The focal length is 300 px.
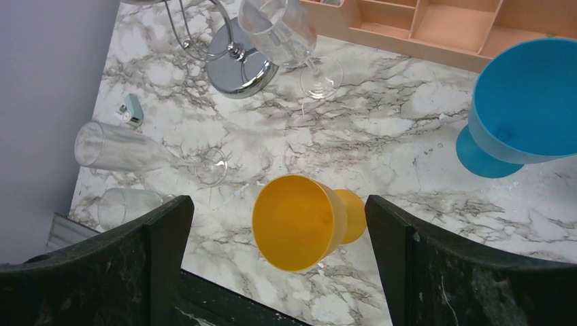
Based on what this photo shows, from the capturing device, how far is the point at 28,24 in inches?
23.21

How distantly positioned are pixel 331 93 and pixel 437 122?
0.501 ft

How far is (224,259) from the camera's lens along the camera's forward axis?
1.578ft

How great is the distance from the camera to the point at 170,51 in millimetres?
599

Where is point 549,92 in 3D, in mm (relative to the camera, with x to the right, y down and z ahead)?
(195, -54, 220)

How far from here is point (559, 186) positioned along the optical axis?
315 millimetres

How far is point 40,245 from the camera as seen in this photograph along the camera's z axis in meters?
0.675

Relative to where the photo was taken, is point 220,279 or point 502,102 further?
point 220,279

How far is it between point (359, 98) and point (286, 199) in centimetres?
20.3

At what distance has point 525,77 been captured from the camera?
0.729 ft

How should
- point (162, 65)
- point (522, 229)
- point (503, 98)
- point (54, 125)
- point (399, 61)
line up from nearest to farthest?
1. point (503, 98)
2. point (522, 229)
3. point (399, 61)
4. point (162, 65)
5. point (54, 125)

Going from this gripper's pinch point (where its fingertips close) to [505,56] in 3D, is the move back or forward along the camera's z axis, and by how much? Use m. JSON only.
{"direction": "forward", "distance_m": 0.060}

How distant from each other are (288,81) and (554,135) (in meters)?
0.342

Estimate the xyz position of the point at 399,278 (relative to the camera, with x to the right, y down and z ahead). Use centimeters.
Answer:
(3.9, 4.1, 10.4)

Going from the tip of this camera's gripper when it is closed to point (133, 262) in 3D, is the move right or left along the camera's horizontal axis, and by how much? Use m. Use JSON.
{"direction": "left", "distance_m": 0.045}

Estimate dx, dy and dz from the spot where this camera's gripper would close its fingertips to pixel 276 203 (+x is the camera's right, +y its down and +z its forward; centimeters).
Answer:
(-0.8, 2.0, 14.7)

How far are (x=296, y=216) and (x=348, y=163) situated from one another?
132 millimetres

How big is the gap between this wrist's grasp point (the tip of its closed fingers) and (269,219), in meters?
0.146

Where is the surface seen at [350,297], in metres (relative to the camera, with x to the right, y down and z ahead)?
(0.080, 0.176, 0.390)

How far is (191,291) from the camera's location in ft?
1.639

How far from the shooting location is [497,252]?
0.251ft

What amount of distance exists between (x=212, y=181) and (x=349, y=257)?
25.9 cm

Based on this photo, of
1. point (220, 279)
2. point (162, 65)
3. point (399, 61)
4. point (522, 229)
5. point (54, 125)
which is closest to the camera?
point (522, 229)

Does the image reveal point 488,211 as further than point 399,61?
No

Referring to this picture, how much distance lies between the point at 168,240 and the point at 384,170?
1.068 ft

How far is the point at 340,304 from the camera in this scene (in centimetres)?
39.4

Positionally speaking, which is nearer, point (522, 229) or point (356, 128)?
point (522, 229)
